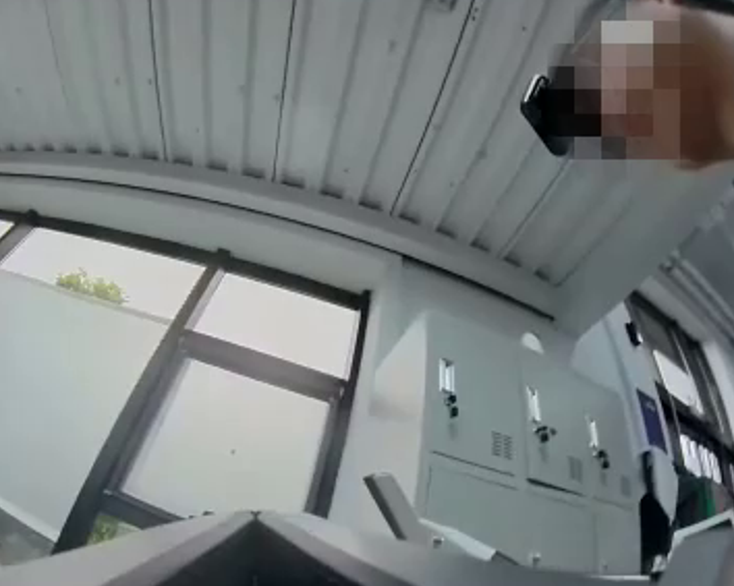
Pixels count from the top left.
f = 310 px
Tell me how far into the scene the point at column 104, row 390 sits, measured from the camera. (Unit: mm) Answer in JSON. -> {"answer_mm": 1025}
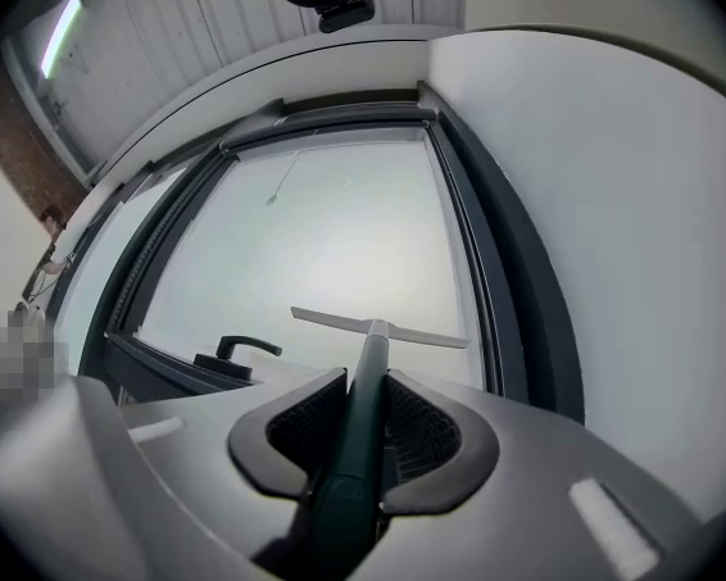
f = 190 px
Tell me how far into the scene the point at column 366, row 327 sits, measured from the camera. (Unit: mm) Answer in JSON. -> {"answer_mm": 219}
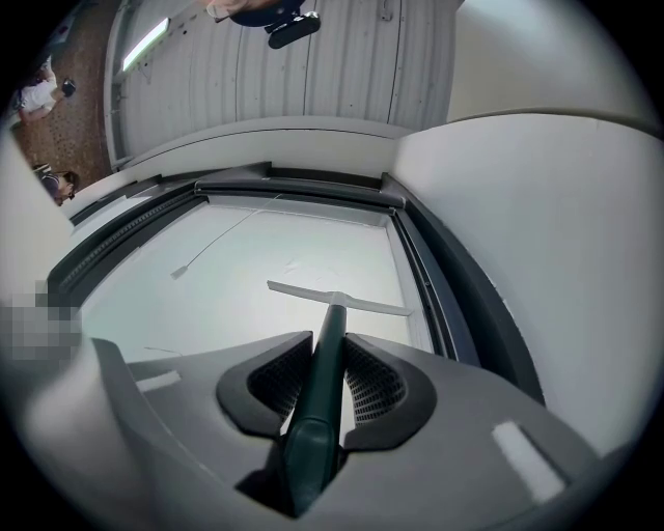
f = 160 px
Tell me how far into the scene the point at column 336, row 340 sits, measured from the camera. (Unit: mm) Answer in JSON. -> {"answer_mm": 108}
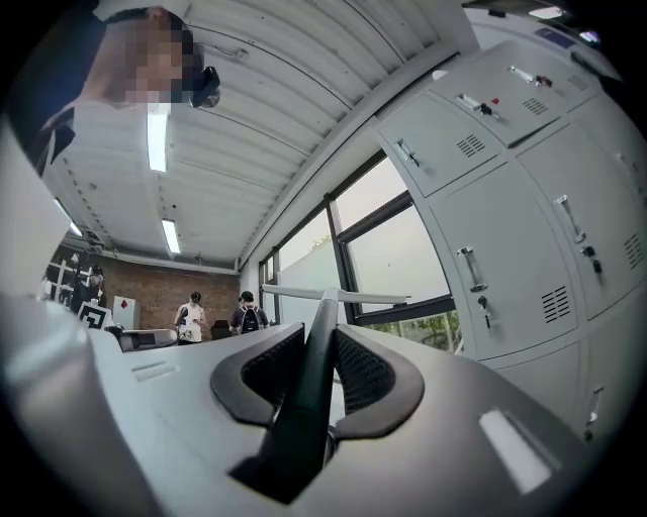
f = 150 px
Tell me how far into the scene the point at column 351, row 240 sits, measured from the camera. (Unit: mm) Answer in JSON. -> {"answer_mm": 1546}
